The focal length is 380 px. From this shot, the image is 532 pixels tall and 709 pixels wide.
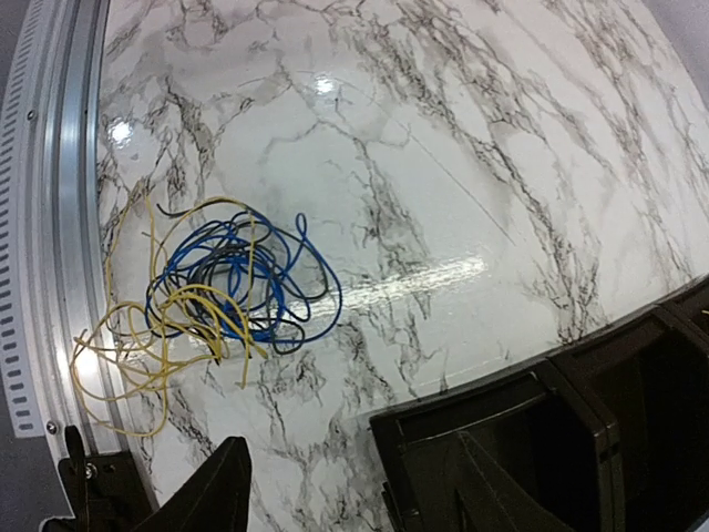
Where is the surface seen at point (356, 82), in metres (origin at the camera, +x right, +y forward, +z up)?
(0.008, 0.276, 0.141)

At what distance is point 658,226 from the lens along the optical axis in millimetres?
277

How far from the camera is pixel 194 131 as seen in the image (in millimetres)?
260

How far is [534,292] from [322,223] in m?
0.160

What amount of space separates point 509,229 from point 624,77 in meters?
0.267

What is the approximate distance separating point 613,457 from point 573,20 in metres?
0.431

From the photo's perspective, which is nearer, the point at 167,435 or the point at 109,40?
the point at 167,435

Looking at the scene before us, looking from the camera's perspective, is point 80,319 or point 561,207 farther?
point 561,207

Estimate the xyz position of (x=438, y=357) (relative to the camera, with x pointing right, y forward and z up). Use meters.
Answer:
(0.061, 0.241, -0.062)

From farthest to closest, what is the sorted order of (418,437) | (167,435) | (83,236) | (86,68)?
(86,68), (83,236), (167,435), (418,437)

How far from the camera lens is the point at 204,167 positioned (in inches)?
10.02

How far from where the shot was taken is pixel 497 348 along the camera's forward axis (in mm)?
245

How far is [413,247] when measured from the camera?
25.4 centimetres

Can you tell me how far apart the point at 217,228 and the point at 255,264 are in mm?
37

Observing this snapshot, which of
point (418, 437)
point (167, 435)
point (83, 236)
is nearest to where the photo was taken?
point (418, 437)

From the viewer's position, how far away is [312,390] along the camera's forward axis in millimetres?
232

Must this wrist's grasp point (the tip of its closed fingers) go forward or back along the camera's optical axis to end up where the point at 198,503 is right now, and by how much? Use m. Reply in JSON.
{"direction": "back", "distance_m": 0.032}

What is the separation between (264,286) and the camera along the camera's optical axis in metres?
0.242

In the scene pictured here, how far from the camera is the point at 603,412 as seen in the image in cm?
16.9

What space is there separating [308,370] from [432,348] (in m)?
0.082

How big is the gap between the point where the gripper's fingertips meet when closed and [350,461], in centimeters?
15.2

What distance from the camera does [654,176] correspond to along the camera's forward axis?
0.942 ft

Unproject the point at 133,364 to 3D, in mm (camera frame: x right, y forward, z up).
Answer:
(-144, 226, -68)

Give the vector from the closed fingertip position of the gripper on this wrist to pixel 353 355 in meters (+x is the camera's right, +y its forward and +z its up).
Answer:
(0.004, 0.145, -0.007)

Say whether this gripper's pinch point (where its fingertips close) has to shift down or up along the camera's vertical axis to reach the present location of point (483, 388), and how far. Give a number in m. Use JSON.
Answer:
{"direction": "down", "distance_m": 0.022}

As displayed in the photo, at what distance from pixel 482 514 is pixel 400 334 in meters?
0.173

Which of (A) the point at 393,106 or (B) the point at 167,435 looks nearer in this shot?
(B) the point at 167,435
